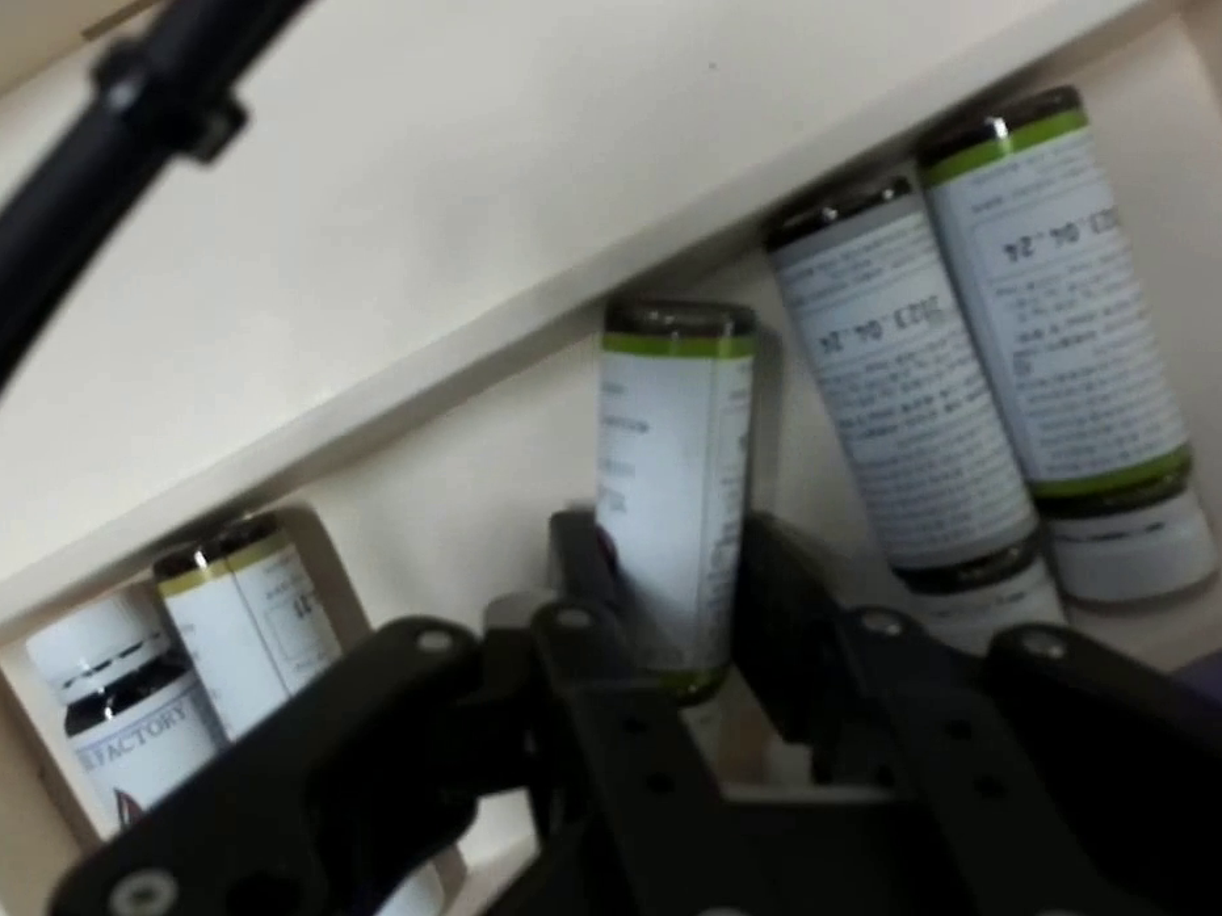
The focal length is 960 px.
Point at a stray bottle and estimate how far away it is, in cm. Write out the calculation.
Pixel: (1016, 180)
Edges: (992, 112), (1153, 595)
Apparent size = √((1153 − 992)² + (595 − 112)²) = 509 px
Actual size ≈ 8.4 cm
Depth = focal length × actual size ÷ apparent size = 960 × 8.4 ÷ 509 = 15.8 cm
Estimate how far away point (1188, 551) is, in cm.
15.9
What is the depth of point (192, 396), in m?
0.179
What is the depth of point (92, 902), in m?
0.079
